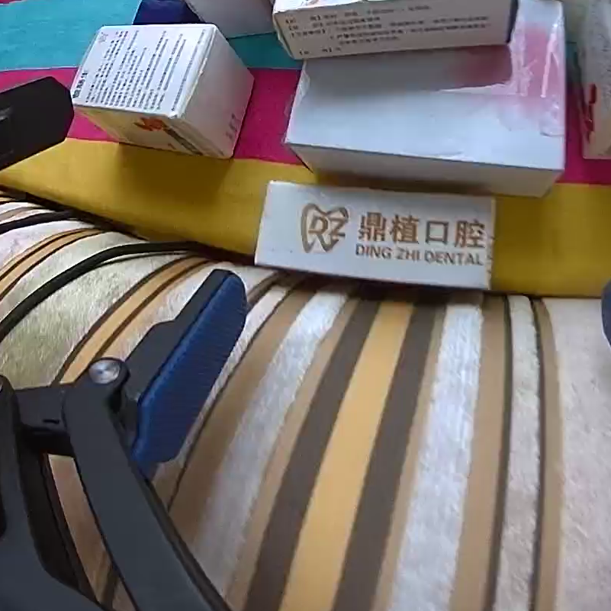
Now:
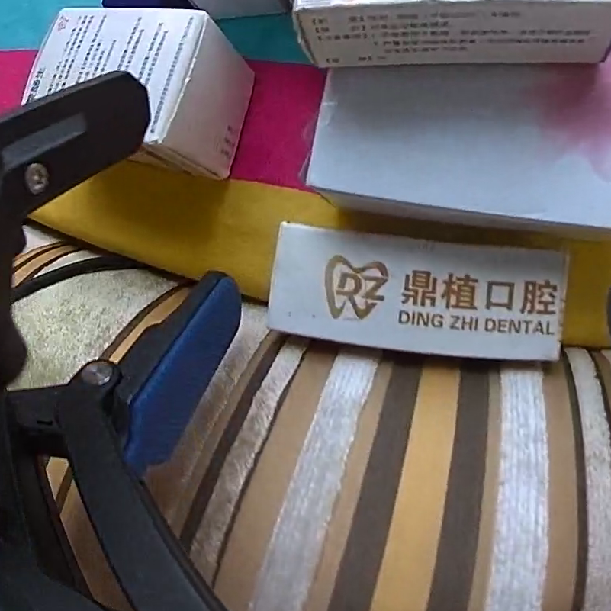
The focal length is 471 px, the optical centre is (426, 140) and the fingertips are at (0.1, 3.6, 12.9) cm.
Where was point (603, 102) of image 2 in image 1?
[511, 74]
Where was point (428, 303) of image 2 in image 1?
[379, 238]
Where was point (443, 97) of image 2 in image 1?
[385, 76]
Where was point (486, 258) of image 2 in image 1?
[426, 203]
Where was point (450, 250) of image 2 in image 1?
[398, 197]
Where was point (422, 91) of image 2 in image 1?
[370, 73]
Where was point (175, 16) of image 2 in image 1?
[192, 28]
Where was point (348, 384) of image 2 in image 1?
[314, 318]
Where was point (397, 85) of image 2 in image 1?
[353, 69]
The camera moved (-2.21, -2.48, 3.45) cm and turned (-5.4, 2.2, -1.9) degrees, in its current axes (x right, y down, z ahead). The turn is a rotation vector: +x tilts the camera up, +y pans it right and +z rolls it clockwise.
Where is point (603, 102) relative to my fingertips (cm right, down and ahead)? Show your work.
In image 1: (511, 74)
Lens distortion: too large to triangulate
Depth by eye ~ 11.1 cm
Right of the camera ~ 4.4 cm
Down from the camera ~ -0.9 cm
From the fingertips = (right, down, depth) - fingertips = (4.4, -0.9, 11.1) - (0.1, 3.6, 12.9) = (4.3, -4.5, -1.8) cm
Between the fingers? no
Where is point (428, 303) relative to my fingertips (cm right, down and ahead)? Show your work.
In image 1: (379, 238)
Lens distortion: small
Corrected for the turn = (379, 238) rotated by (5.4, -2.2, 1.9) degrees = (359, 191)
Parallax in y = 191 - 303 = -112 px
Pixels from centre = 191 - 140 = 51 px
Depth = (focal length * move down - pixels from centre * move ahead) / parallax = (471 * (-2.48) - 51 * 3.45) / (-112) = (-1168.08 - 175.95) / (-112) = -1344.03 / (-112) = 12.0 cm
Right of the camera ~ 0.0 cm
Down from the camera ~ 4.4 cm
From the fingertips = (right, down, depth) - fingertips = (0.0, 4.4, 12.0) - (0.1, 3.6, 12.9) = (-0.1, 0.8, -0.9) cm
Between the fingers? yes
